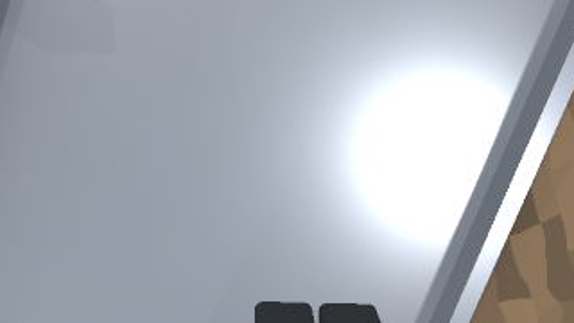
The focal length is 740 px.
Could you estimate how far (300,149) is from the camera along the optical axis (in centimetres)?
25.5

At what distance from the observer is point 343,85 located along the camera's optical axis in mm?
251

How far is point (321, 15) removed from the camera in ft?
0.804

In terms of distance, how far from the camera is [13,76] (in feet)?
0.794

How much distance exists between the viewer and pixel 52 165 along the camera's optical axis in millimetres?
250

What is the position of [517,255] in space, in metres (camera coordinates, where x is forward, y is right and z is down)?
(0.273, 0.082, 0.034)

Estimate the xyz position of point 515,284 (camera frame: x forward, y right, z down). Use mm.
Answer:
(275, 82, 44)

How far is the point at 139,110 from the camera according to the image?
0.248m

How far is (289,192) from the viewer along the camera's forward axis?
25.8cm

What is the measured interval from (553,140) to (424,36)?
6.0 cm

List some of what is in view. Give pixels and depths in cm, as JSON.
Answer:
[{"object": "tray", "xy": [252, 99], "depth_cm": 25.0}]

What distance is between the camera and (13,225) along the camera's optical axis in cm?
25.4
